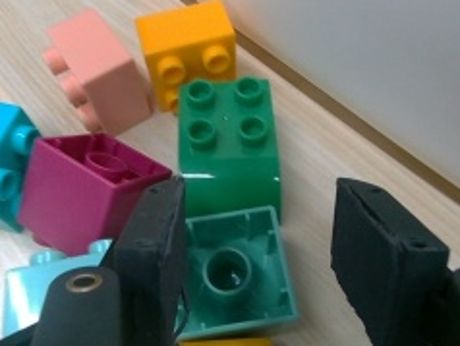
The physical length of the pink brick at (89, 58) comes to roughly 4.2 centimeters.
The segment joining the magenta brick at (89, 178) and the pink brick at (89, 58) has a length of 4.5 centimeters.
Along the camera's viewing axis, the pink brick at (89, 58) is 13.8 centimeters out.
